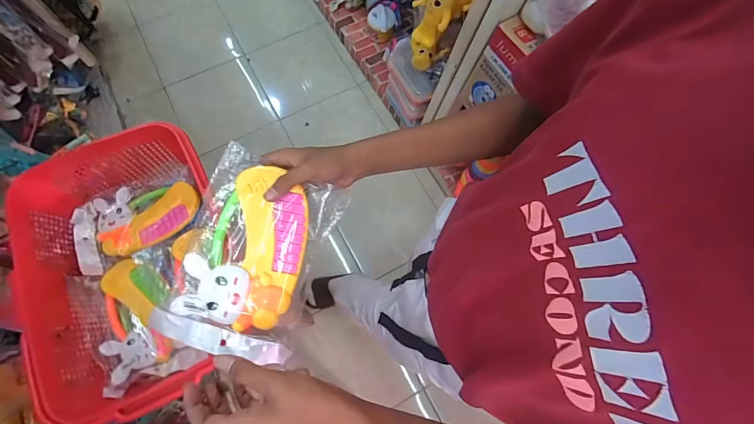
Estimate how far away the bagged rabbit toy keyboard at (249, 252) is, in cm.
41.8
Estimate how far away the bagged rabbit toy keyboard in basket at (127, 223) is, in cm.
65.5
